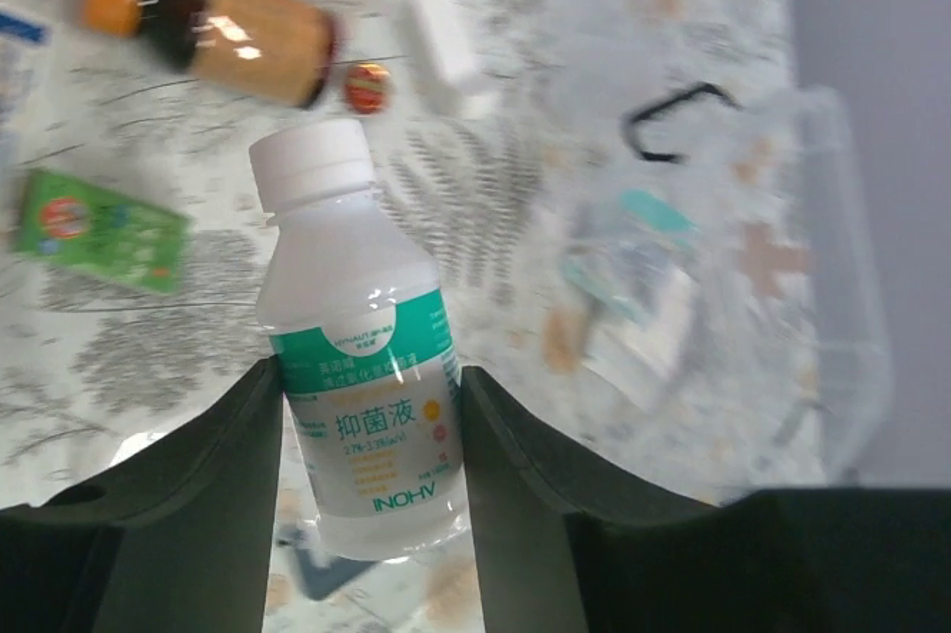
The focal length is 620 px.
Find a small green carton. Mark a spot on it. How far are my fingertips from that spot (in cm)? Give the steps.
Where the fingertips would meet: pixel (376, 374), depth ≈ 14.9 cm
Small green carton: pixel (93, 232), depth ≈ 23.2 cm
Forward = object depth − fingertip depth = 23.2 − 14.9 = 8.3 cm
Right of the fingertips ≈ -10.8 cm
Down from the fingertips ≈ -4.3 cm
Total distance = √(forward² + right² + down²) = √(8.3² + (-10.8)² + (-4.3)²) = 14.3 cm
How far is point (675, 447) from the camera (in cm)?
48.2
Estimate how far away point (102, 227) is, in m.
0.234
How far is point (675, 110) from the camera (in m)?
0.367
